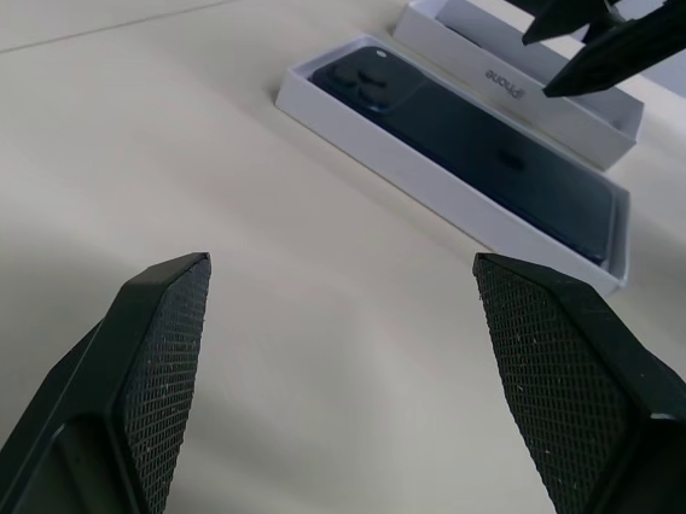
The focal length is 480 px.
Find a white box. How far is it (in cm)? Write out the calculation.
Pixel: (517, 76)
Endpoints: (403, 9), (634, 144)
Span in pixels = √((634 - 403)² + (144 - 9)²) = 268 px
Real span ≈ 18.2 cm
Depth = focal length · real span / span in pixels = 480 · 18.2 / 268 = 32.6 cm
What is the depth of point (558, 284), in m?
0.076
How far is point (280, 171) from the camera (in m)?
0.206
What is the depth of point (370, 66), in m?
0.254
